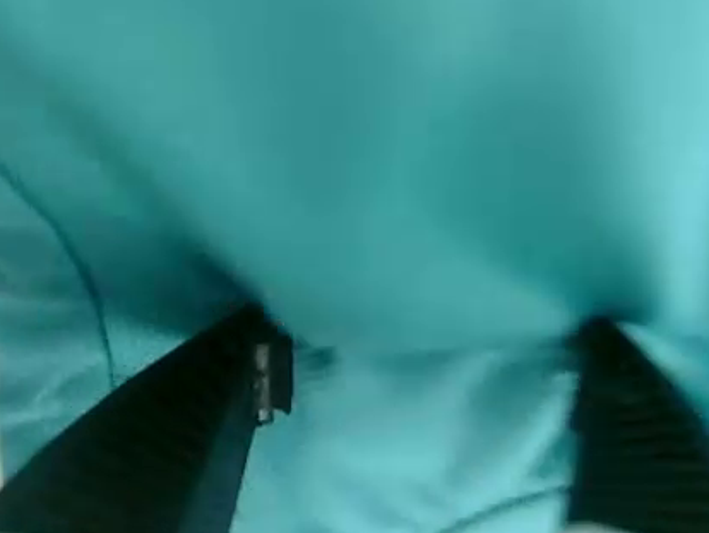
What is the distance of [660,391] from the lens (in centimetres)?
10.7

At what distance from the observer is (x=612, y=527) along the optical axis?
84mm

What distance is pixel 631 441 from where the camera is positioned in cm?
9.8

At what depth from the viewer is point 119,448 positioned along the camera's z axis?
9.6 centimetres

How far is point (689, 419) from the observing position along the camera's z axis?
0.102m

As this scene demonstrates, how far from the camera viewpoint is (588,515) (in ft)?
0.281

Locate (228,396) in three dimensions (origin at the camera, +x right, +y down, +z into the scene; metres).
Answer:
(-0.017, 0.018, 0.107)

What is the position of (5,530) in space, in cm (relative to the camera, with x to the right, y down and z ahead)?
(-3.7, 2.8, 8.3)

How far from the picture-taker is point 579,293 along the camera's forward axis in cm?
12.3

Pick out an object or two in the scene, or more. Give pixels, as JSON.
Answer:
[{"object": "teal shirt", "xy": [370, 62]}]

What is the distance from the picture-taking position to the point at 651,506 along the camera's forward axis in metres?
0.087
